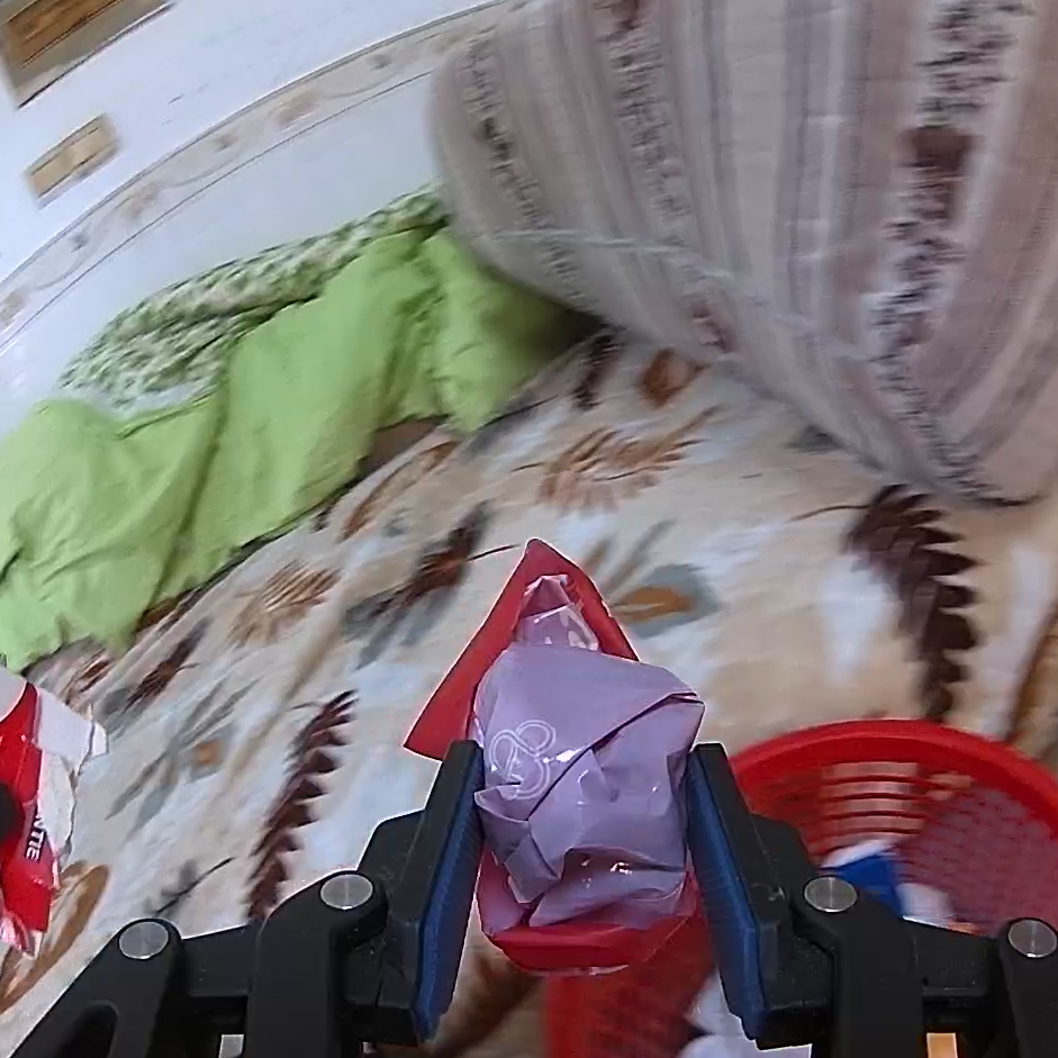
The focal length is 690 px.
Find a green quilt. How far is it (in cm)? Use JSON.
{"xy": [227, 403], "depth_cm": 80.9}
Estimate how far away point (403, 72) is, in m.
0.94
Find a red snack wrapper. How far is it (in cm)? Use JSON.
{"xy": [15, 738], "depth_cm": 15.5}
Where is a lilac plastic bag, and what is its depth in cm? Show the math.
Location: (582, 733)
Endpoints: (484, 755), (688, 749)
Size in pixels = sqrt((688 - 484)^2 + (755 - 749)^2) = 204 px
True size: about 3.4 cm
Distance from the camera = focal length * true size / size in pixels = 690 * 3.4 / 204 = 11.5 cm
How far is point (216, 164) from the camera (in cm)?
88.8
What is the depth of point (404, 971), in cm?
6.7
